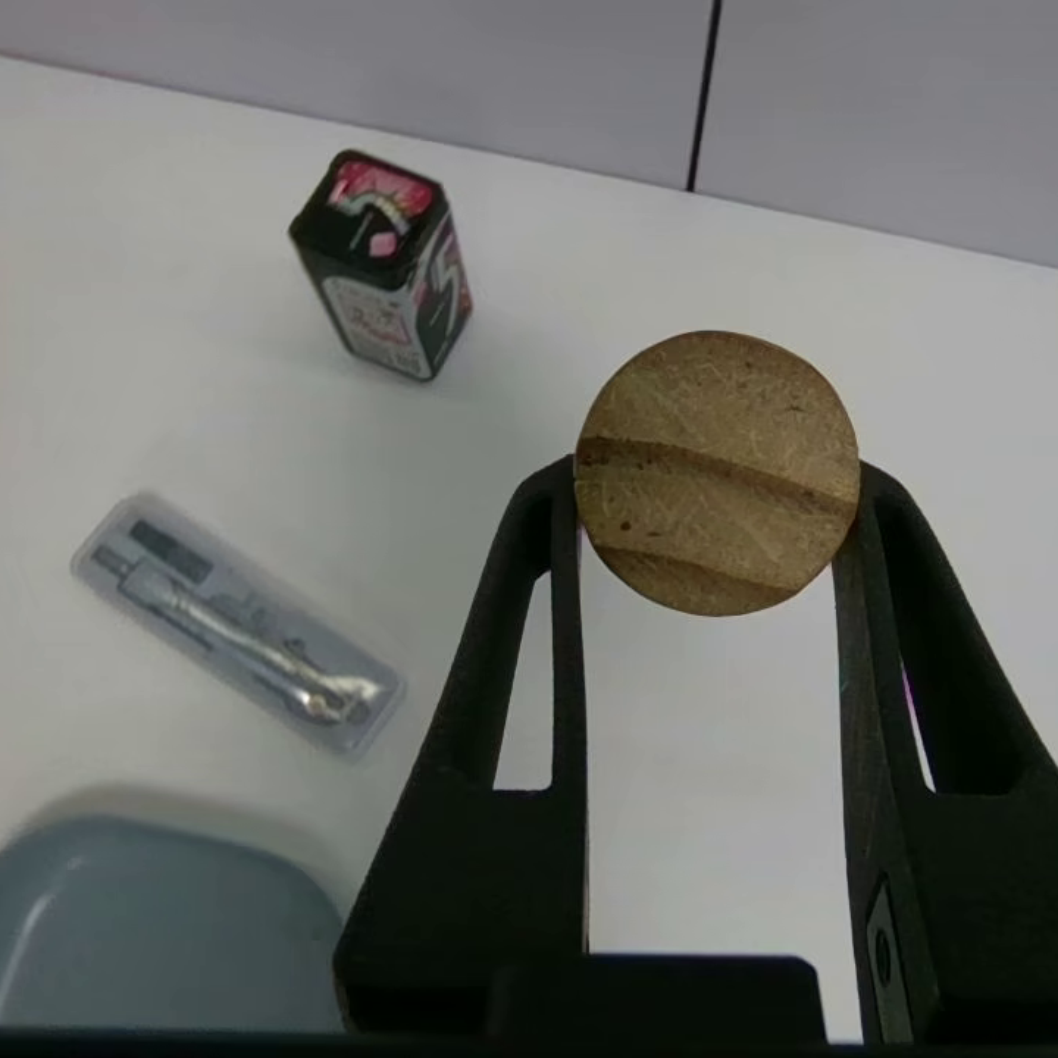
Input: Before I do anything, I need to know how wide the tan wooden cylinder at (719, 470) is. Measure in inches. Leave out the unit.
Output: 1.0
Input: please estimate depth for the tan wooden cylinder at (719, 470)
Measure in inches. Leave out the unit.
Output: 3.4
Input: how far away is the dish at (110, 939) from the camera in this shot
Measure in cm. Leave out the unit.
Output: 31.4
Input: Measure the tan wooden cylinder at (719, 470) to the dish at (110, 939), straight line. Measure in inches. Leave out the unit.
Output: 12.6
